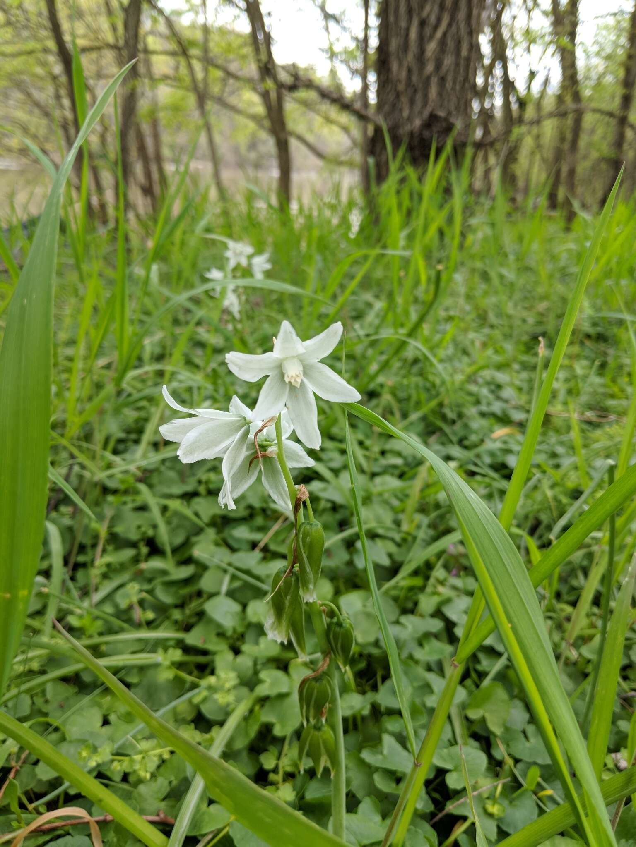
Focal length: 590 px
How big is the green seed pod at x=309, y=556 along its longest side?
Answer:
2.5 cm
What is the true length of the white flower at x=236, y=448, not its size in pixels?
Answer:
5.5 cm
